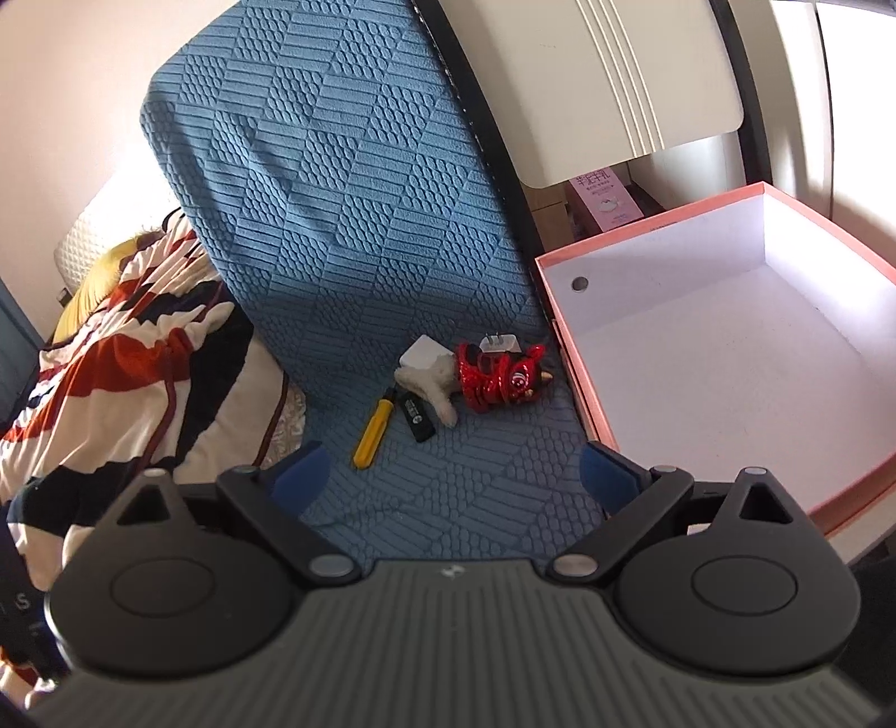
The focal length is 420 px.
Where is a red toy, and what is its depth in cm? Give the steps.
Pixel: (502, 377)
Edges: (458, 378), (553, 378)
Size in the image = 553 - 458 = 95 px
Real size ≈ 9.7 cm
Distance from the camera = focal length × real size / size in the image = 420 × 9.7 / 95 = 42.9 cm
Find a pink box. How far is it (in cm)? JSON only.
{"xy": [726, 332], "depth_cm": 38.0}
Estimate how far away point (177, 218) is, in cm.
120.6
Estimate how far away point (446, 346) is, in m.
0.530
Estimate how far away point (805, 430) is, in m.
0.262
